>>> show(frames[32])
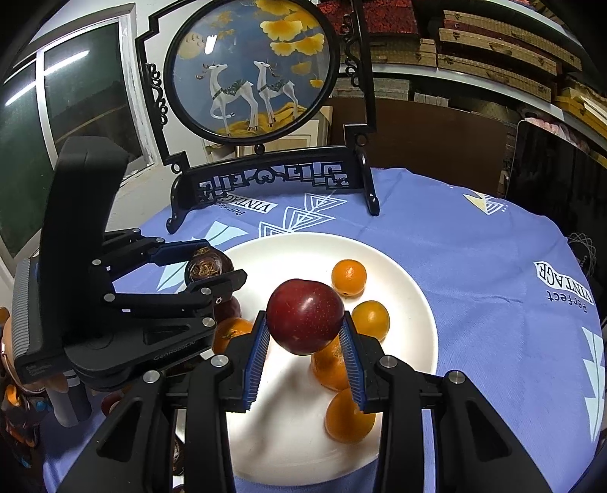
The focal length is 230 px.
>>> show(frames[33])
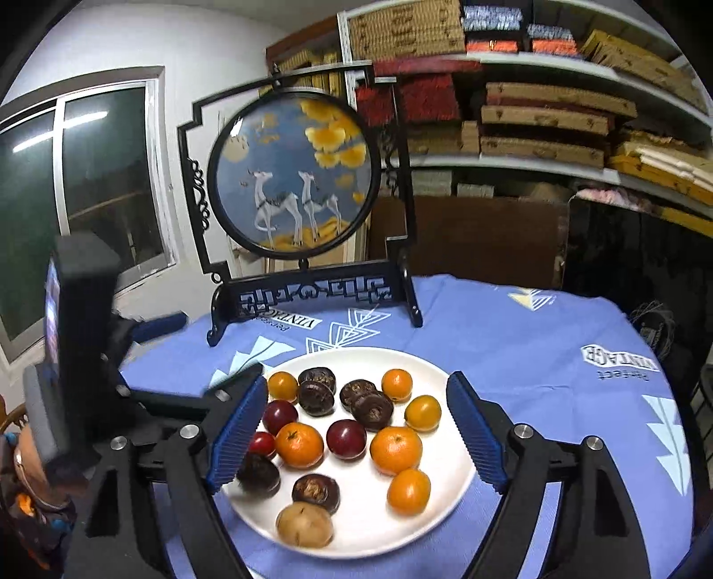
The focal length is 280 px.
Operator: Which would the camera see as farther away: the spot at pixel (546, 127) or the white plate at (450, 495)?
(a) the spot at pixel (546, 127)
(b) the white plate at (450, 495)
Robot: a
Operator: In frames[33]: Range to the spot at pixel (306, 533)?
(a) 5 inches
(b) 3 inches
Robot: a
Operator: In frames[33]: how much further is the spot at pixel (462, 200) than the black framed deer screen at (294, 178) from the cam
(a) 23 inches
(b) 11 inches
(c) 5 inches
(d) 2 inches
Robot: a
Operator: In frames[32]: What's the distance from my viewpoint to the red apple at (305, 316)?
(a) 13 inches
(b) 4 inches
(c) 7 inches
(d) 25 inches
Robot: b
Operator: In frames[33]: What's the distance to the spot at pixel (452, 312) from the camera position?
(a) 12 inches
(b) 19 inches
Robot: b
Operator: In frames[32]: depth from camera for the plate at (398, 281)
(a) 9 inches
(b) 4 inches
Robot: a
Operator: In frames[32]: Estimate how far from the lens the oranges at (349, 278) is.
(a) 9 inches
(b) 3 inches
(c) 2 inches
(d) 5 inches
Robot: a
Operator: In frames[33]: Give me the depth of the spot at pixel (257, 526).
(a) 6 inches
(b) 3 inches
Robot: a
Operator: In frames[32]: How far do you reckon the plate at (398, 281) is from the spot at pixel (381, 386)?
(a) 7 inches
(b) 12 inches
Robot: a
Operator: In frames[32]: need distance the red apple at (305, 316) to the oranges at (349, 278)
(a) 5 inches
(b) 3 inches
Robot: a
